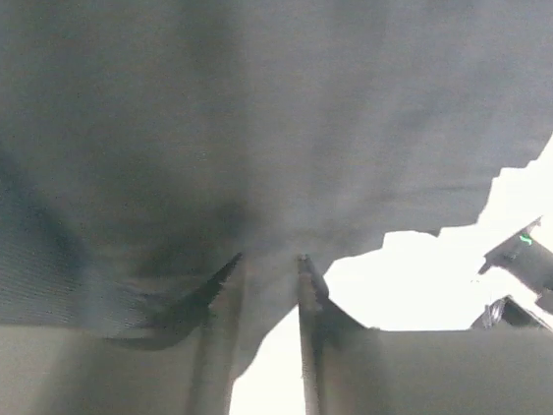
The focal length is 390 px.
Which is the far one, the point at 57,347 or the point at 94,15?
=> The point at 94,15
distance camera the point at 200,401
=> 7.5 centimetres
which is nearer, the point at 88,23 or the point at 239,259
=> The point at 88,23
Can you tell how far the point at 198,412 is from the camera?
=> 7.4 centimetres
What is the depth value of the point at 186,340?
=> 6.9 centimetres
